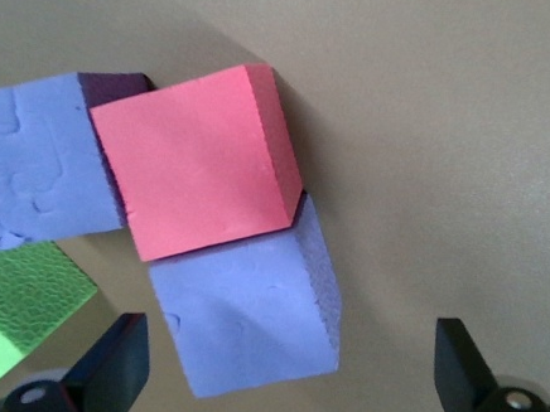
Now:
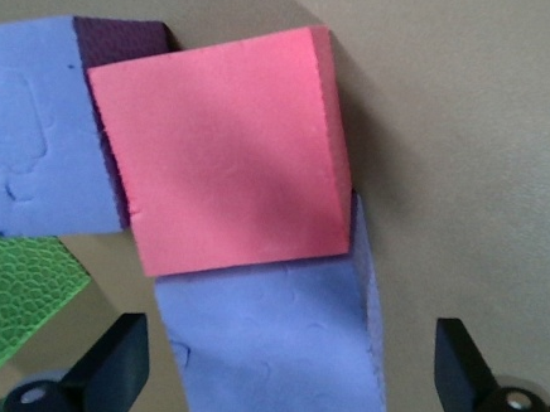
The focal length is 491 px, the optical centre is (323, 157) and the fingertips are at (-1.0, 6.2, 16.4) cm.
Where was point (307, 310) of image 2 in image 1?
[265, 275]
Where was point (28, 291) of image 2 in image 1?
[48, 297]
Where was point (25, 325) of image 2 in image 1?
[48, 322]
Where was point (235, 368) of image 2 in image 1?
[216, 330]
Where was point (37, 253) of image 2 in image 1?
[53, 268]
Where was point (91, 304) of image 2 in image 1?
[98, 310]
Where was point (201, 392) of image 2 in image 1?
[191, 354]
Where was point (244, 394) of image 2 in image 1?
[225, 351]
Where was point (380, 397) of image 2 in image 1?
[329, 340]
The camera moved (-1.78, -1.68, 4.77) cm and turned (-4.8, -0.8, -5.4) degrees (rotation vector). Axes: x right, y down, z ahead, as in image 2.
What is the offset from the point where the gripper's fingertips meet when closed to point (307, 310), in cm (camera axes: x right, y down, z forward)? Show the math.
Match in image 1: (265, 275)
Lens distortion: small
Corrected for the turn = (265, 275) rotated by (4.8, 0.8, 5.4) degrees = (264, 227)
Disparity in y = 227 - 310 = -83 px
Pixels from centre = 227 - 157 = 70 px
Depth = (focal length × move down - pixels from centre × move ahead) / disparity = (491 × (-1.68) - 70 × 4.77) / (-83) = (-824.88 - 333.9) / (-83) = -1158.78 / (-83) = 14.0 cm
Right of the camera = (x - centre x) × depth / focal length = (307 - 323) × 14.0 / 491 = -0.5 cm
Down from the camera = (y - centre y) × depth / focal length = (310 - 157) × 14.0 / 491 = 4.4 cm
From the fingertips = (right, down, depth) - fingertips = (-0.5, 4.4, 14.0) - (-1.0, 6.2, 16.4) = (0.5, -1.8, -2.4) cm
Would closing now pinch that exact spot? no
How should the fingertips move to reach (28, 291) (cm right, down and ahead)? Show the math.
Match in image 1: (48, 297)
Lens distortion: small
Corrected for the turn = (48, 297) rotated by (4.8, 0.8, 5.4) degrees = (52, 227)
Disparity in y = 227 - 291 = -64 px
Pixels from centre = 227 - 157 = 70 px
Depth = (focal length × move down - pixels from centre × move ahead) / disparity = (491 × (-1.68) - 70 × 4.77) / (-64) = (-824.88 - 333.9) / (-64) = -1158.78 / (-64) = 18.1 cm
Right of the camera = (x - centre x) × depth / focal length = (28 - 323) × 18.1 / 491 = -10.9 cm
Down from the camera = (y - centre y) × depth / focal length = (291 - 157) × 18.1 / 491 = 4.9 cm
From the fingertips = (right, down, depth) - fingertips = (-10.9, 4.9, 18.1) - (-1.0, 6.2, 16.4) = (-9.9, -1.3, 1.7) cm
Would closing now pinch that exact spot? no
